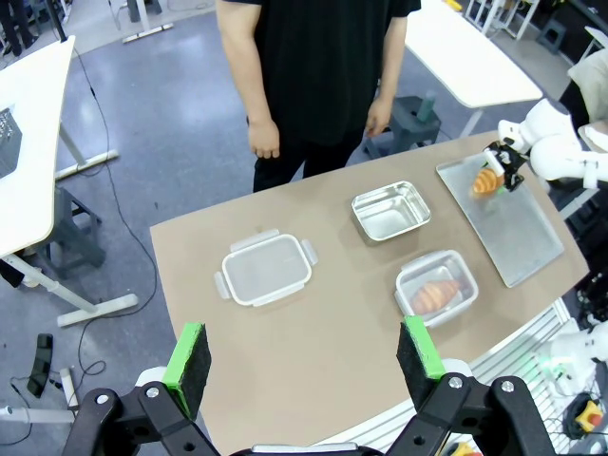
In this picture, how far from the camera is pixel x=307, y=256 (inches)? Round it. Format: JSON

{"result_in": 31}

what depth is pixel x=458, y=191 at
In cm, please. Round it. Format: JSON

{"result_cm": 93}

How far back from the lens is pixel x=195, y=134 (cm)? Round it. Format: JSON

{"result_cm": 209}

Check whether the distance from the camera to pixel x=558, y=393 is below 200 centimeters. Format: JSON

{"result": true}

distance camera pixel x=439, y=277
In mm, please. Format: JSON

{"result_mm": 802}

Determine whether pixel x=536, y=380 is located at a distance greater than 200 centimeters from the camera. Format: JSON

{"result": false}

